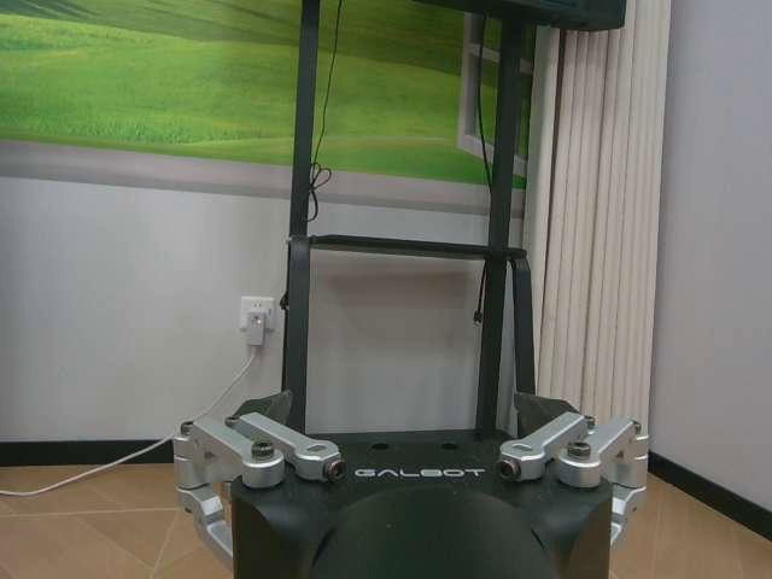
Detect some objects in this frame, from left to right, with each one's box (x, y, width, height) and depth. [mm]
- green landscape mural: [0, 0, 484, 183]; 1163 mm
- white wall socket: [239, 297, 37, 34]; 1211 mm
- white power adapter: [245, 309, 22, 37]; 1194 mm
- black metal stand: [282, 0, 254, 433]; 1053 mm
- thin black cable: [308, 0, 35, 222]; 1237 mm
- beige curtain: [524, 0, 145, 423]; 1245 mm

